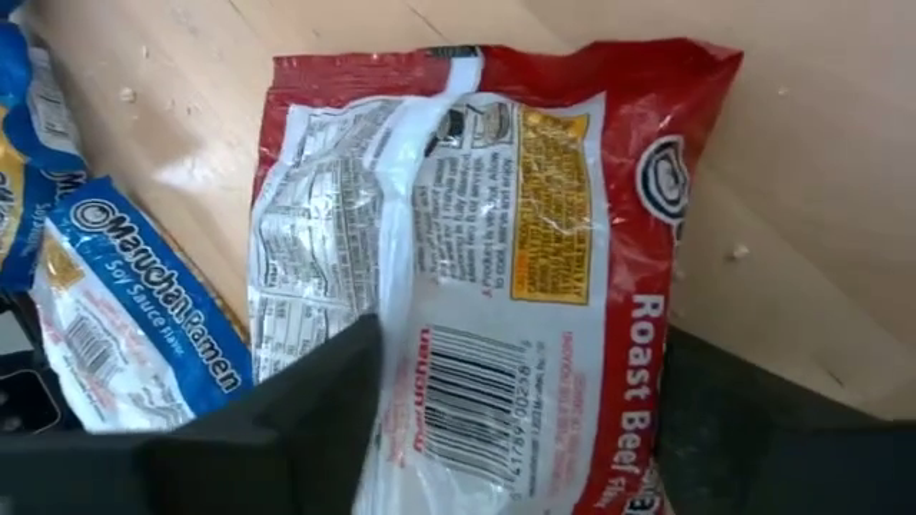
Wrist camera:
> For a person standing opposite the camera and facing it, which side of the blue-yellow packet at 33,188 is the red-and-white Maruchan packet at 475,170 on from their point of view, right or left?
Left.
> After mirroring the image horizontally, which of the two has the larger x coordinate, the red-and-white Maruchan packet at 475,170 or the blue-yellow packet at 33,188?
The blue-yellow packet.
> Which statement about distance from the camera is false: the red-and-white Maruchan packet at 475,170 is nearer or the blue-yellow packet at 33,188 is nearer?
The blue-yellow packet is nearer.
